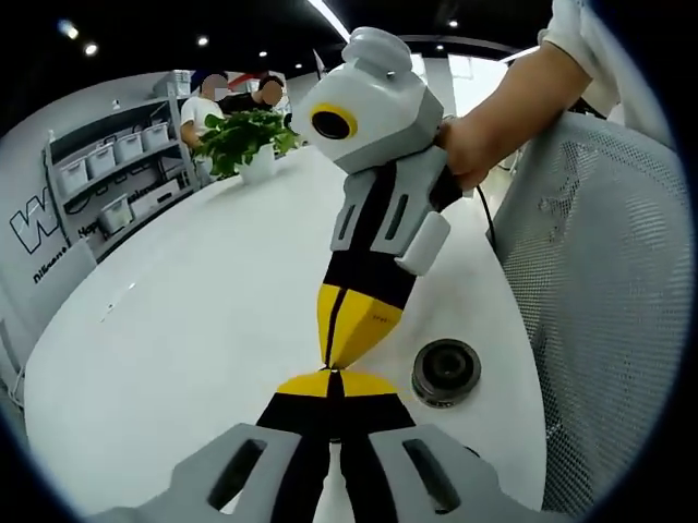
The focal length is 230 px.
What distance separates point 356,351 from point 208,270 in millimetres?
266

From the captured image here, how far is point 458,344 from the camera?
12.3 centimetres

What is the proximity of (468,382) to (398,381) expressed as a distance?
0.045m

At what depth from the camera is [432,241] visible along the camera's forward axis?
11.0cm

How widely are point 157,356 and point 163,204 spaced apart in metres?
2.215

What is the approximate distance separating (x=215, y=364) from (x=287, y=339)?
6.9cm

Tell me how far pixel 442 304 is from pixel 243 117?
2.568ft

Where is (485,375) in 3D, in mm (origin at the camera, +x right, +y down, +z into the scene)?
(92, 71, 118)

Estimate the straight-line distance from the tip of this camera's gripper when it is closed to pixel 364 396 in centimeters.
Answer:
3.1

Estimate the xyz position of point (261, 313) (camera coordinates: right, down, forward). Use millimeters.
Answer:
(-78, 44, 204)

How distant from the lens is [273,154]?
736mm

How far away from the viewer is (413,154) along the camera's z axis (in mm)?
122

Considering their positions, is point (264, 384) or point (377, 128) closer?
point (377, 128)

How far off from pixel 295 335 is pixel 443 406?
0.402ft

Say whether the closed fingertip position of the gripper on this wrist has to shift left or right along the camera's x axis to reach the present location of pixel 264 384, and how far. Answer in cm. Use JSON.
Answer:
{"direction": "left", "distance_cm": 6.1}

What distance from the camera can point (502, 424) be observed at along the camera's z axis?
87 mm

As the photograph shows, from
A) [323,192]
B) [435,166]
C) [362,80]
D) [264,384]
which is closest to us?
[362,80]

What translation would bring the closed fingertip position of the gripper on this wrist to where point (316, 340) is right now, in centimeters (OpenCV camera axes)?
(-2.5, -0.2, 5.4)

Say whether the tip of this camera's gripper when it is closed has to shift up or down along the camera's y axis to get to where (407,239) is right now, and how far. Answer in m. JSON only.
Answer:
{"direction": "up", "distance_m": 0.072}

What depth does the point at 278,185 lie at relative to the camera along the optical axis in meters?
0.626

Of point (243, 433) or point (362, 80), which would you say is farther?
point (362, 80)

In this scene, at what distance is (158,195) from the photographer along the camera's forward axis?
1.681 m

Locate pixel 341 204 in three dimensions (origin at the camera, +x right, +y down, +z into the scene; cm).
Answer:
(-0.5, -10.8, 39.3)

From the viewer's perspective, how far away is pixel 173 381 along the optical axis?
144 millimetres

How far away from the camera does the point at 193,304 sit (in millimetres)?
231

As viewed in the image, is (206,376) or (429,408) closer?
(429,408)

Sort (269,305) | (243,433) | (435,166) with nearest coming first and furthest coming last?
(243,433) < (435,166) < (269,305)
